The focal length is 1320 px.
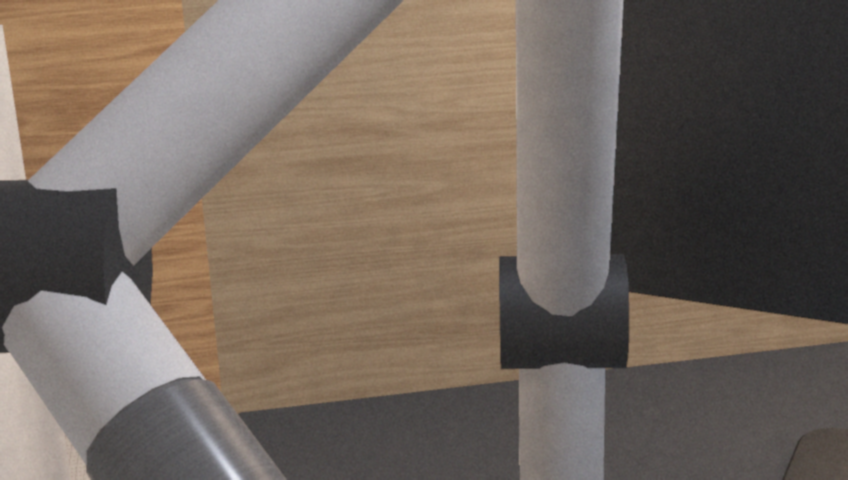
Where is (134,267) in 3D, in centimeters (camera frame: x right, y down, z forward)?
(-9.8, 0.9, 44.6)

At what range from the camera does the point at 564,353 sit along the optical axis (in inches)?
25.69

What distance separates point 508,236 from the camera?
972 millimetres

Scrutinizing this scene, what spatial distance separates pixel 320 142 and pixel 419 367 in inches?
7.63

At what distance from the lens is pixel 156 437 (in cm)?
39.0

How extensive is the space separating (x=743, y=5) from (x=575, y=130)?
0.563 ft

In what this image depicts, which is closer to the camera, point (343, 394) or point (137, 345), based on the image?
point (137, 345)

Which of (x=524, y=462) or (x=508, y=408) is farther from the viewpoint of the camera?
(x=508, y=408)

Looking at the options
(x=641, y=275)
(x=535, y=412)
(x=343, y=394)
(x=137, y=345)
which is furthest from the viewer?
(x=343, y=394)

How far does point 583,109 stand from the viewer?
0.57 metres

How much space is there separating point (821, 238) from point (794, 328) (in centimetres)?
34.6

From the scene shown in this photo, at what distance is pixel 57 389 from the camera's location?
407 mm

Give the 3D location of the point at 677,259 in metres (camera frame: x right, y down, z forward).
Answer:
(0.145, 0.011, 0.756)

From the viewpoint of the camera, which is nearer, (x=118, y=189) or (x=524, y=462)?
(x=118, y=189)

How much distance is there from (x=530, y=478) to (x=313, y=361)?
12.55 inches

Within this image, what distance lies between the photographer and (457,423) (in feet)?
2.91

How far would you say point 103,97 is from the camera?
2143mm

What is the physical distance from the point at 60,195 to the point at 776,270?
1.444ft

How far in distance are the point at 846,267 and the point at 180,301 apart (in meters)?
1.71

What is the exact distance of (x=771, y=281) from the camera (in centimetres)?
73.6

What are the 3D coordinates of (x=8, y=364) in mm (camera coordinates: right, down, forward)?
(-222, 67, 704)

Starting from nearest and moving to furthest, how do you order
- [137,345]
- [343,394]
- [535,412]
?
[137,345] → [535,412] → [343,394]

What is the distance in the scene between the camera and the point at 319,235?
945 millimetres
